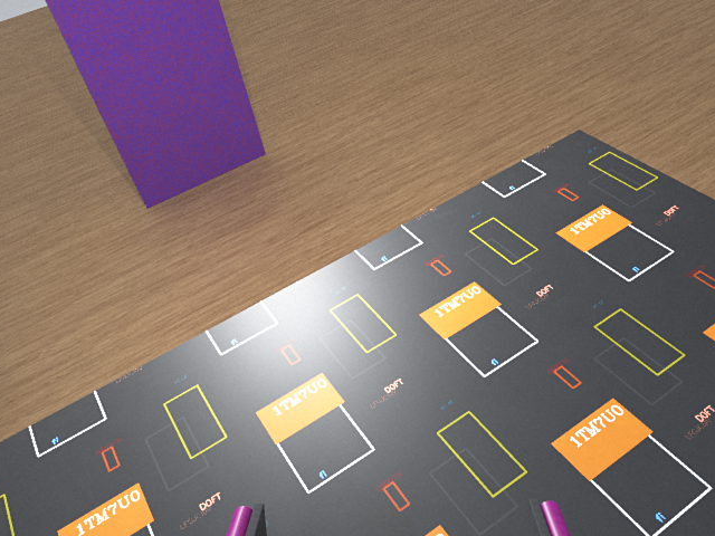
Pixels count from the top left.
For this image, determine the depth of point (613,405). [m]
0.516 m

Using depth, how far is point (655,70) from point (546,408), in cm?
235.3 cm

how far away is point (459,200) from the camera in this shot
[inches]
28.8 in

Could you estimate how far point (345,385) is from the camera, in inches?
22.6 in

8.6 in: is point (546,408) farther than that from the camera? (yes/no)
Yes

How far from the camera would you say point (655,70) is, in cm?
247.8 cm

